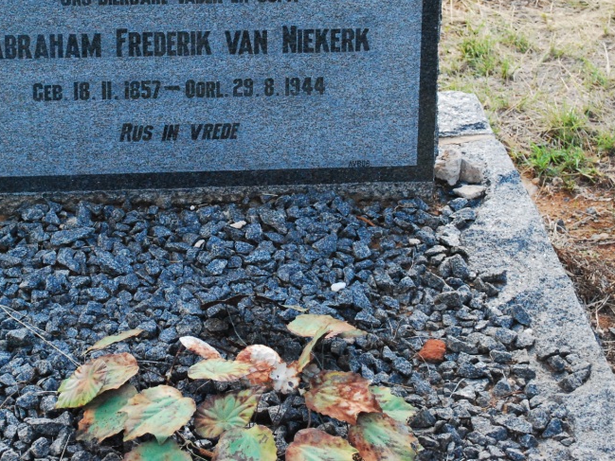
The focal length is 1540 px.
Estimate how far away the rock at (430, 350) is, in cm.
213.3
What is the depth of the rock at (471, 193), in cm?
247.6
